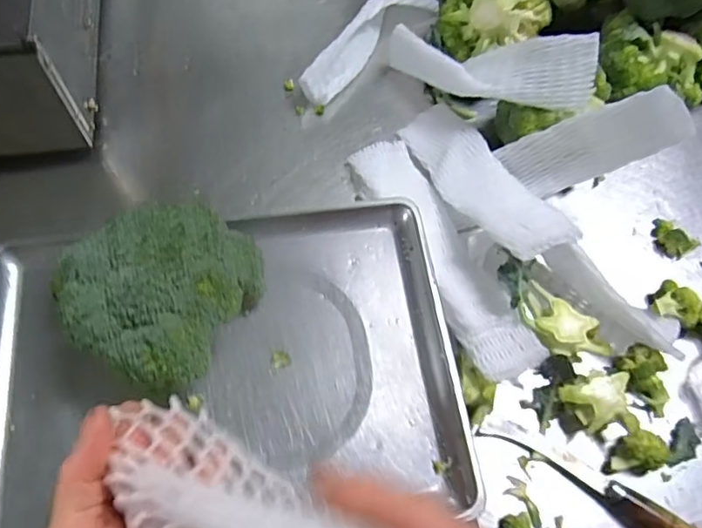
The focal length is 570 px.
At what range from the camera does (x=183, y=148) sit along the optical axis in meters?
0.622

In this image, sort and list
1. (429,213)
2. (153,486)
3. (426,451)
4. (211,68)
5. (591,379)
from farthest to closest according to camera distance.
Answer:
(211,68), (429,213), (591,379), (426,451), (153,486)

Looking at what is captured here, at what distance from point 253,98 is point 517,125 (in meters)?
0.292

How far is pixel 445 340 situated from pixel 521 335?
11.7 centimetres

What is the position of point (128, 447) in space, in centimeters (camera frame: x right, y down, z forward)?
(-9.6, 7.9, 24.2)

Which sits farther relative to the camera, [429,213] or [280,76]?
[280,76]

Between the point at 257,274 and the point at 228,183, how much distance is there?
0.743ft

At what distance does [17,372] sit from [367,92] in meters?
0.468

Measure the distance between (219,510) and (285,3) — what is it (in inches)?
26.37

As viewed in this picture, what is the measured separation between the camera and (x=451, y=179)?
575mm

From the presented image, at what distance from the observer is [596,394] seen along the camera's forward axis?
19.44 inches

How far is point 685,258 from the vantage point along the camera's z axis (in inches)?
23.57

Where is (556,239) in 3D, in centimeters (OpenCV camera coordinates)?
(17.5, -2.1, 48.7)

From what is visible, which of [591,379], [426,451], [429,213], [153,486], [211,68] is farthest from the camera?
[211,68]

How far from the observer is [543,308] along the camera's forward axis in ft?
1.732

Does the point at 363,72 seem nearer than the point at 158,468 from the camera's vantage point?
No

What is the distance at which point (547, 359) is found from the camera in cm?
50.2

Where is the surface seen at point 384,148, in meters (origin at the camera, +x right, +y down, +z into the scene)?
(0.036, -0.127, 0.619)

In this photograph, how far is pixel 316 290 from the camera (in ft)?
1.467

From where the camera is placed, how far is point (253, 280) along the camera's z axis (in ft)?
1.306

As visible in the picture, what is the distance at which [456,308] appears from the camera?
503mm

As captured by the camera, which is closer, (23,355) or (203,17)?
(23,355)

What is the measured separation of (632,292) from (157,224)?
48.1cm
